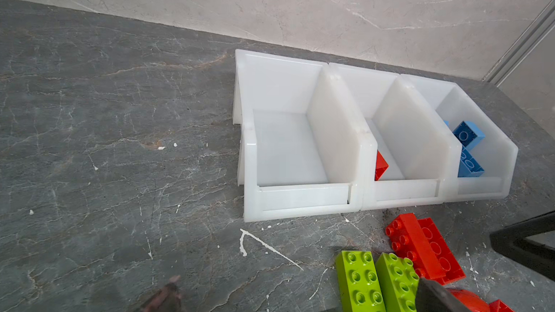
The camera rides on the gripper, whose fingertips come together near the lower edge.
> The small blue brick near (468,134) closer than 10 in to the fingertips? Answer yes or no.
no
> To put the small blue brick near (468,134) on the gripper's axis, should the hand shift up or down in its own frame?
down
